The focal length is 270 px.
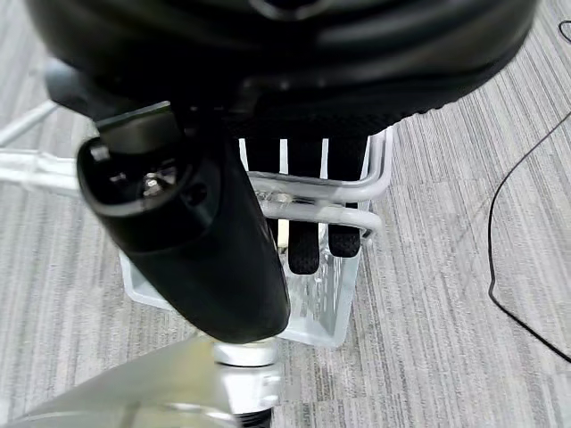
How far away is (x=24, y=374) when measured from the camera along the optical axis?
0.581 m

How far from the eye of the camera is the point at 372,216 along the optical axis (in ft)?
0.371

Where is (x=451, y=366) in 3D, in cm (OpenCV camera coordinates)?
(36.5, 31.4, 58.9)

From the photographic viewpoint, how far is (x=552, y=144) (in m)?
0.751

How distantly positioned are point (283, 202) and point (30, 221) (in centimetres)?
87.8

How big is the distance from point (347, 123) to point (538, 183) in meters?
0.940

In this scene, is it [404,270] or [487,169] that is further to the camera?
[487,169]

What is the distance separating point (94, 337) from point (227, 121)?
2.447 ft

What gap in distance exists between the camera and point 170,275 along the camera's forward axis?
0.171 ft

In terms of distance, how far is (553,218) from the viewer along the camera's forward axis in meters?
0.684

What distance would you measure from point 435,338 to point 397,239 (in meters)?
0.234

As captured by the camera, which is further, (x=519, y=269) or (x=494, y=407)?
(x=519, y=269)

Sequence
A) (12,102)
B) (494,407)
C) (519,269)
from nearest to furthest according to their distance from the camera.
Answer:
(494,407)
(519,269)
(12,102)

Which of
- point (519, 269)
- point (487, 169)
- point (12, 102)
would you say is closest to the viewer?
point (519, 269)

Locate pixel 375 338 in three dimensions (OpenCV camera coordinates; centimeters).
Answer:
(20.2, 25.8, 60.2)

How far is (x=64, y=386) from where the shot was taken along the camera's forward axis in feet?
1.886

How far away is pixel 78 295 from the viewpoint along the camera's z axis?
63.0cm

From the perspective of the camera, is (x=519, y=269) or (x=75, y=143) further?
(x=75, y=143)

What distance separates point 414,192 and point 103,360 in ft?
2.752

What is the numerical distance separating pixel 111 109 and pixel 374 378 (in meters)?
0.683

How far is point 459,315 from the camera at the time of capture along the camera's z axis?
61.4 centimetres

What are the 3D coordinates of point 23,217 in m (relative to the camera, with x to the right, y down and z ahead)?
(-0.674, -0.015, 0.689)

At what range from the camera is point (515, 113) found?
77.9 cm
